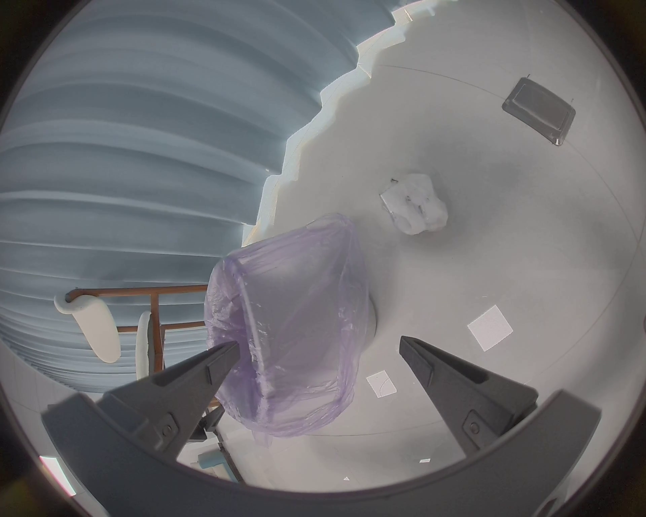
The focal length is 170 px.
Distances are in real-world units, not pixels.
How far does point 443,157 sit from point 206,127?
55.4cm

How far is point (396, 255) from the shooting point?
292mm

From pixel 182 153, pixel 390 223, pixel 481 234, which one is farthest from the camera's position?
pixel 182 153

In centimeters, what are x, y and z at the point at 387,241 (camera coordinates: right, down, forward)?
(11.8, -3.1, 30.7)

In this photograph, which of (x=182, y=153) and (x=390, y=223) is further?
(x=182, y=153)

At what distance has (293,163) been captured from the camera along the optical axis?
0.546 metres

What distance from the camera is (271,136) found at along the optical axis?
0.493 m

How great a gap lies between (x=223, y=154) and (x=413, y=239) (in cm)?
52.0

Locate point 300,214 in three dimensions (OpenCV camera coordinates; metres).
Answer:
(-0.062, -0.125, 0.491)

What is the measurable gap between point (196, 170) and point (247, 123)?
8.53 inches

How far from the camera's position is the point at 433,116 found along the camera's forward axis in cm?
23.5

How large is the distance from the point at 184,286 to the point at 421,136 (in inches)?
33.06

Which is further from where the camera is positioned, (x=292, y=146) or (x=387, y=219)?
(x=292, y=146)

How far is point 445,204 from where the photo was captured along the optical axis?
0.234m

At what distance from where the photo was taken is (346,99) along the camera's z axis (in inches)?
15.27

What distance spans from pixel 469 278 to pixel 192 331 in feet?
4.790

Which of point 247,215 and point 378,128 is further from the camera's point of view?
point 247,215

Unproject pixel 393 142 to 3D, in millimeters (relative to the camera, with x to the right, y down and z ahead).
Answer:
(144, -235, 299)

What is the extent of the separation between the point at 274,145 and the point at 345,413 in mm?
793

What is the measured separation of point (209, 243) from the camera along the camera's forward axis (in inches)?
24.60

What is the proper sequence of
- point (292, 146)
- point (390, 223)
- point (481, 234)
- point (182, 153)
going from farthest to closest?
point (292, 146) → point (182, 153) → point (390, 223) → point (481, 234)

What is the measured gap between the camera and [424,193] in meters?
0.225

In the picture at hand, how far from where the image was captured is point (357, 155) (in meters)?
0.362
